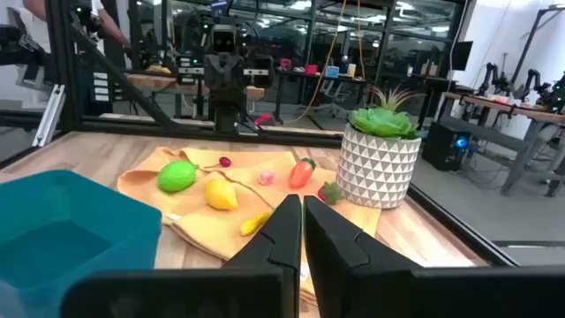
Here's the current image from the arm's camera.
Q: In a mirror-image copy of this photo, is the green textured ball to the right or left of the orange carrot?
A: right
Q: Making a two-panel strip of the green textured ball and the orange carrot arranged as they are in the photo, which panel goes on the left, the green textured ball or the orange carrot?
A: the green textured ball
